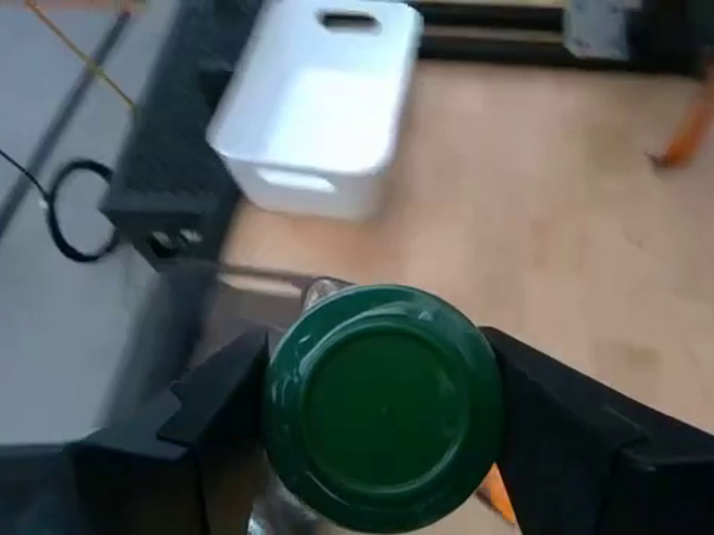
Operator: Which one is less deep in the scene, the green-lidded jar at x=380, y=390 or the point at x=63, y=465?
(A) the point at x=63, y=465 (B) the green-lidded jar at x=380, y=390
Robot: (A)
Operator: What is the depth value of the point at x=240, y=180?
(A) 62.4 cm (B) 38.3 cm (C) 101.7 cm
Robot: (B)
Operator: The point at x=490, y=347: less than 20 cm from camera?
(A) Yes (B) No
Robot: (A)
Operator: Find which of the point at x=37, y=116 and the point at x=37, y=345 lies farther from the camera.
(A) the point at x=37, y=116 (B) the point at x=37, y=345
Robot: (A)
